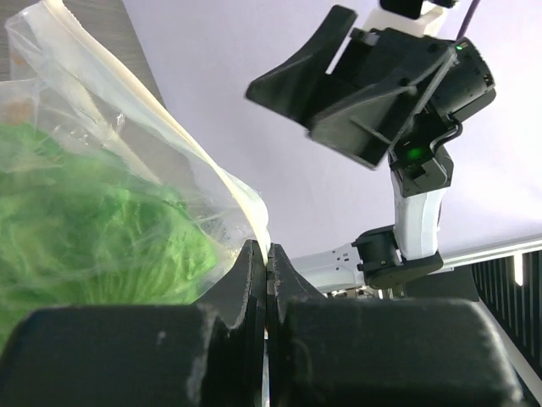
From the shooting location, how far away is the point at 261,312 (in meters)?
0.078

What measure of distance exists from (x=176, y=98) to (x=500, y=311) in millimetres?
2762

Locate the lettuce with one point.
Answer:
(84,220)

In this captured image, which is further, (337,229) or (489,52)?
(337,229)

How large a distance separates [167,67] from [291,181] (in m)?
0.408

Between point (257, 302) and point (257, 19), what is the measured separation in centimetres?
78.2

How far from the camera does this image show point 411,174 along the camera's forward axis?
1.234ft

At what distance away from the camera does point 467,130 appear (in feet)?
2.456

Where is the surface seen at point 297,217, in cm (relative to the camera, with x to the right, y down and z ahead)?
(7.1, 3.3, 92.3)

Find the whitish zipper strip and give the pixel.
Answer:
(228,183)

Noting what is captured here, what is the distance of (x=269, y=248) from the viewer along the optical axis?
0.128 m

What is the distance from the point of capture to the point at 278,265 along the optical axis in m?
0.107

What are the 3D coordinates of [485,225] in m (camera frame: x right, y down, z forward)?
(0.544, 0.052, 0.838)

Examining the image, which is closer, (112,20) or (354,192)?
(112,20)

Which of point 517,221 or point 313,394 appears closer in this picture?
point 313,394

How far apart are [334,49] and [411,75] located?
0.243 feet

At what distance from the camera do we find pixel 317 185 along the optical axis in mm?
876

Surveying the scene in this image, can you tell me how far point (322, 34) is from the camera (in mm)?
270

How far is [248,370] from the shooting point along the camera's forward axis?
0.198ft
